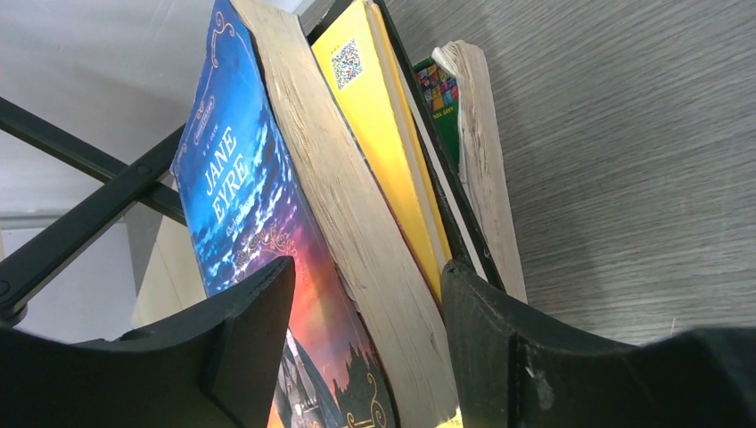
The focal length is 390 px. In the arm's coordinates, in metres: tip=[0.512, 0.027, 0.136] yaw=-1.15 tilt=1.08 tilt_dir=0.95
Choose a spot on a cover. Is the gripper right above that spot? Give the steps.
Cover: pixel (250, 222)
Where the gripper would land: (365, 265)
Gap right in the picture ~ -0.064 m
Gap up in the picture ~ 0.017 m
Picture right, in the arm's axes = (cos(yaw), sin(yaw)) = (cos(-1.15), sin(-1.15)) = (0.408, -0.913)
Picture up, in the arm's axes = (-sin(yaw), cos(yaw)) = (0.913, 0.408)
Move = gap right * picture right + gap up * picture up = -0.064 * (0.408, -0.913) + 0.017 * (0.913, 0.408) = (-0.011, 0.065) m
New position = tip + move = (0.512, 0.027) + (-0.011, 0.065) = (0.501, 0.092) m
Distance to move = sqrt((-0.011)**2 + 0.065**2) = 0.066 m
Lined up (within 0.02 m)? 0.066 >= 0.02, so no
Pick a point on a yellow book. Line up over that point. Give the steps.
Yellow book: pixel (353, 49)
Where the gripper would land: (365, 265)
Gap right in the picture ~ -0.022 m
Gap up in the picture ~ 0.095 m
Picture right, in the arm's axes = (cos(yaw), sin(yaw)) = (cos(-1.15), sin(-1.15)) = (0.408, -0.913)
Picture up, in the arm's axes = (-sin(yaw), cos(yaw)) = (0.913, 0.408)
Move = gap right * picture right + gap up * picture up = -0.022 * (0.408, -0.913) + 0.095 * (0.913, 0.408) = (0.078, 0.059) m
New position = tip + move = (0.512, 0.027) + (0.078, 0.059) = (0.590, 0.086) m
Distance to move = sqrt(0.078**2 + 0.059**2) = 0.098 m
Lined up before the move (within 0.02 m)? 0.098 >= 0.02, so no
